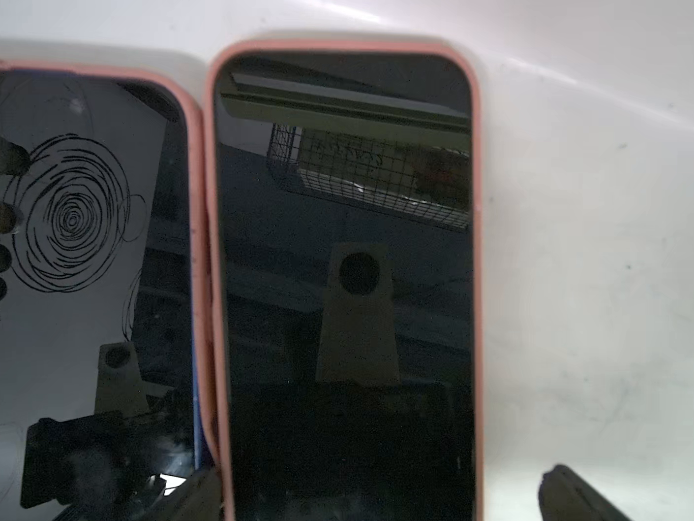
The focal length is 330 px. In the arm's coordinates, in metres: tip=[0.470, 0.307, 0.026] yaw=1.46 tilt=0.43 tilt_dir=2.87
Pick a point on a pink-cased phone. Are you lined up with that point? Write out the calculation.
Pink-cased phone: pixel (300, 44)
Where the gripper would land: (386, 479)
Error right in the picture ≈ -0.025 m
Error up in the picture ≈ 0.116 m
Picture right, in the arm's axes = (cos(yaw), sin(yaw)) = (cos(1.46), sin(1.46)) = (0.111, 0.994)
Picture up, in the arm's axes = (-sin(yaw), cos(yaw)) = (-0.994, 0.111)
Move = error right × picture right + error up × picture up = -0.025 × (0.111, 0.994) + 0.116 × (-0.994, 0.111) = (-0.118, -0.012) m
New position = tip + move = (0.470, 0.307) + (-0.118, -0.012) = (0.352, 0.295) m
Length of the move = √((-0.118)² + (-0.012)²) = 0.119 m
Lined up (within 0.02 m)? 0.119 ≥ 0.02, so no
